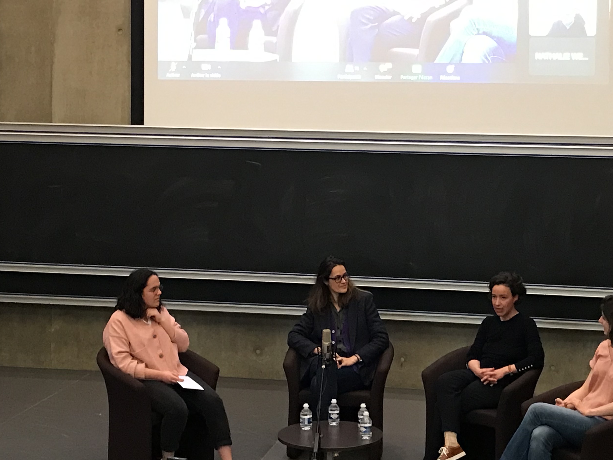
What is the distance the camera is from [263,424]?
19.2 feet

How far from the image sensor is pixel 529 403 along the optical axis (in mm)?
4623

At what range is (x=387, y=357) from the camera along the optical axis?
528 centimetres

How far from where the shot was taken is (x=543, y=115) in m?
6.24

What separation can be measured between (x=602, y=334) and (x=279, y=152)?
2.33m

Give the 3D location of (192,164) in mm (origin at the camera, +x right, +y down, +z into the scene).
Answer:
(-732, -421, 6575)

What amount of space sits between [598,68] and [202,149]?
254 cm

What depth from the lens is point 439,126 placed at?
639 cm

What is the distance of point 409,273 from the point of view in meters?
6.31

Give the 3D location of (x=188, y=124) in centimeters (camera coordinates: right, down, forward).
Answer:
(-78, -70, 679)

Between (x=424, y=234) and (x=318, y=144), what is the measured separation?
2.85 ft

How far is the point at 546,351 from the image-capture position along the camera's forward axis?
6.36m

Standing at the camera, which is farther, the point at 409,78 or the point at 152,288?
the point at 409,78

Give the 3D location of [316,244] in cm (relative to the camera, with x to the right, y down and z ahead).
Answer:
(6, 9, 643)

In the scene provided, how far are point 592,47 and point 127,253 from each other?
3242mm

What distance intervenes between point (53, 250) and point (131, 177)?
0.73 meters

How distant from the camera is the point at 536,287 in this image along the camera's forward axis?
610 cm

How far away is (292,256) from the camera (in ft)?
21.2

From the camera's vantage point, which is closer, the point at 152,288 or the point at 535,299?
the point at 152,288

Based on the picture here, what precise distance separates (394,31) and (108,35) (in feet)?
6.37
